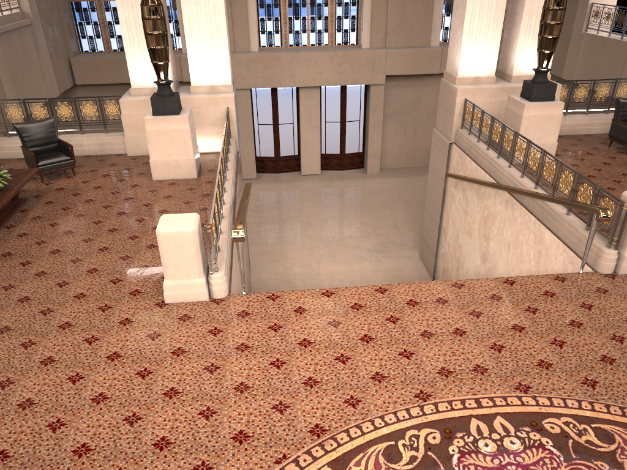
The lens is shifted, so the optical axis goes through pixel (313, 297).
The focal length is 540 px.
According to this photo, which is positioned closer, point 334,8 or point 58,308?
point 58,308

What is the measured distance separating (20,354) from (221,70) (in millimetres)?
6384

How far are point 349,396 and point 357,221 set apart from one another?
34.1 ft

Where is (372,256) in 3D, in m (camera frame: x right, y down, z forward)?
(1.38, -0.94, 12.62)

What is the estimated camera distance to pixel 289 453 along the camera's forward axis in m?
3.82

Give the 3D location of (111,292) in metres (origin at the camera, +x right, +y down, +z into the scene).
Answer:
(-2.14, -0.05, 5.71)

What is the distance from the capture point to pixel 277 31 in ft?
51.6

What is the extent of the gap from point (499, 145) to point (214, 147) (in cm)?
486

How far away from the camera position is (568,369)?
4553mm

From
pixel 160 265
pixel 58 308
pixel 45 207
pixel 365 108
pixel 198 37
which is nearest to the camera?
pixel 58 308

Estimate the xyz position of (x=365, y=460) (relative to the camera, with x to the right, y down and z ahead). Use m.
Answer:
(0.36, 1.15, 3.77)

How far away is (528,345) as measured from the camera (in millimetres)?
4846

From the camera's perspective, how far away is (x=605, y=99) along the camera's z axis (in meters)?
13.9

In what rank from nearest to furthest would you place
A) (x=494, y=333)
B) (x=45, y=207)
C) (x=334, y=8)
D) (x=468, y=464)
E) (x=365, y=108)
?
1. (x=468, y=464)
2. (x=494, y=333)
3. (x=45, y=207)
4. (x=334, y=8)
5. (x=365, y=108)

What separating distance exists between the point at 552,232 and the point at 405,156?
11600 mm

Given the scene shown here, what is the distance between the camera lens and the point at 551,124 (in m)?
8.75

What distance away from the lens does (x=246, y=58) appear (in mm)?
15107

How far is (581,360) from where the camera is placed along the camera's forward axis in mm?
4653

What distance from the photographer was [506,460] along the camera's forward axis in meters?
3.76

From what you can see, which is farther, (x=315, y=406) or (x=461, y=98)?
(x=461, y=98)

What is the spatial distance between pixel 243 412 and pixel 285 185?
13205 millimetres

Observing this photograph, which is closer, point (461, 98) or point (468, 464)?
point (468, 464)

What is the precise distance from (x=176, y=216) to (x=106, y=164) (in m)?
4.70
